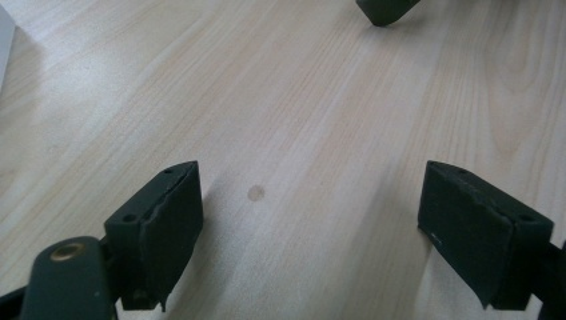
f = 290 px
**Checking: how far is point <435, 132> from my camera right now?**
Somewhere near 12.4 centimetres.

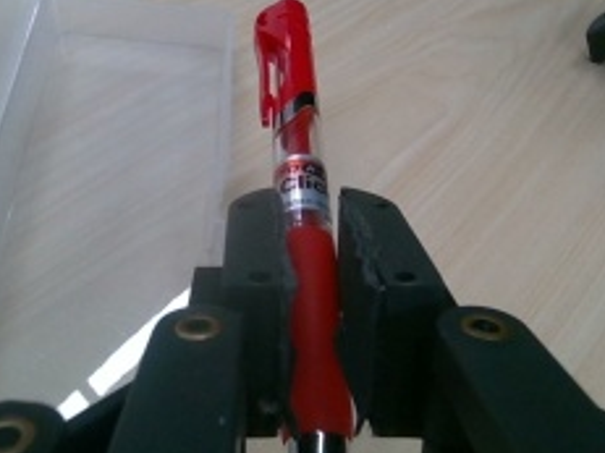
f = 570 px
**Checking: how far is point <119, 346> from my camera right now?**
Somewhere near 16.5 centimetres.

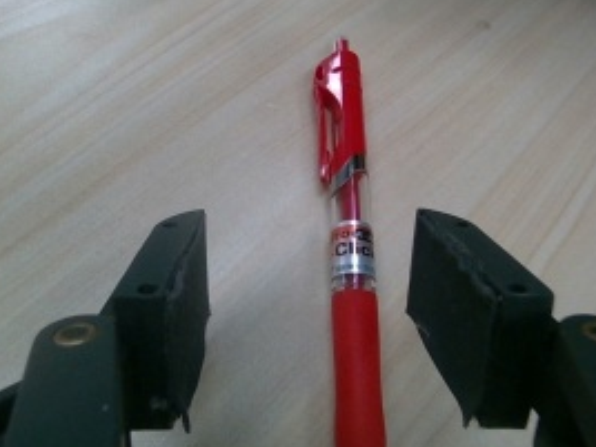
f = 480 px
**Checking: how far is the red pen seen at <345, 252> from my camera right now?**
Somewhere near 13.3 centimetres.

